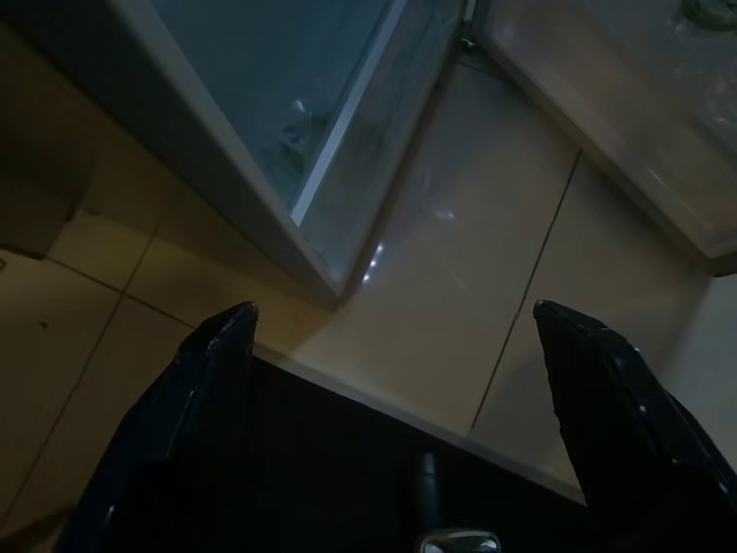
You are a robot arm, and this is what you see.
Give the 3D distance separating point x=67, y=206 and point x=198, y=146. I need it in inches.
31 inches

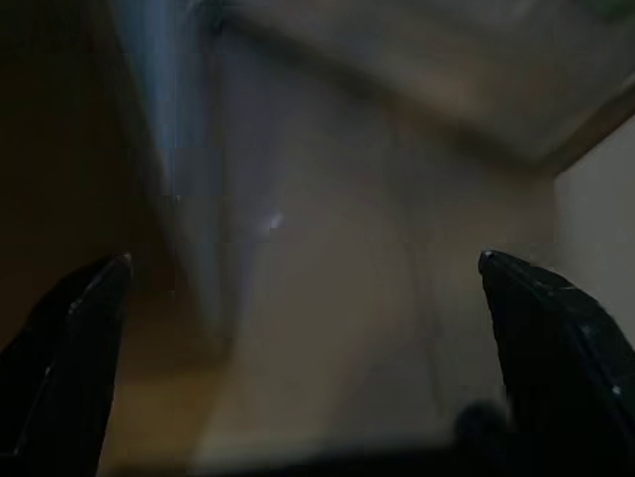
Give the 3D distance separating point x=401, y=123 and point x=230, y=174. I need it in inches.
11 inches

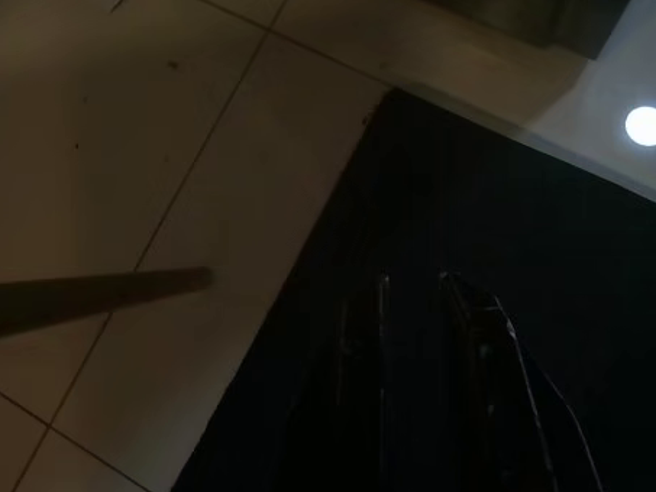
Give the 3D distance separating point x=335, y=210 and point x=354, y=201. I need it in inches.
1 inch

